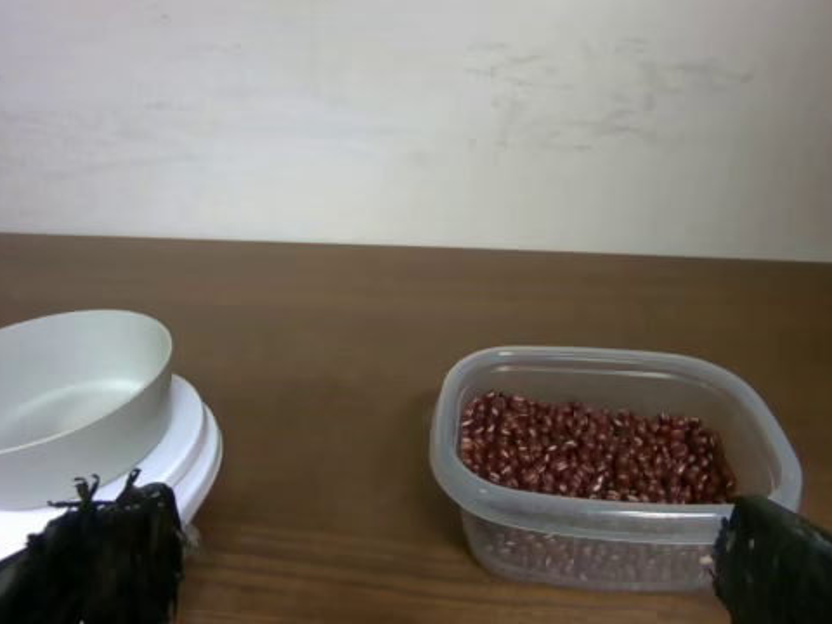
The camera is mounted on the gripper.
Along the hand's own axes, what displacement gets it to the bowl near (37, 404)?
Left: 0.240 m, down: 0.108 m and forward: 0.192 m.
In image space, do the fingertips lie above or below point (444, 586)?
Above.
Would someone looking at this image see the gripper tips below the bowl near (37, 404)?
Yes.
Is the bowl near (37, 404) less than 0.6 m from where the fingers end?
Yes.
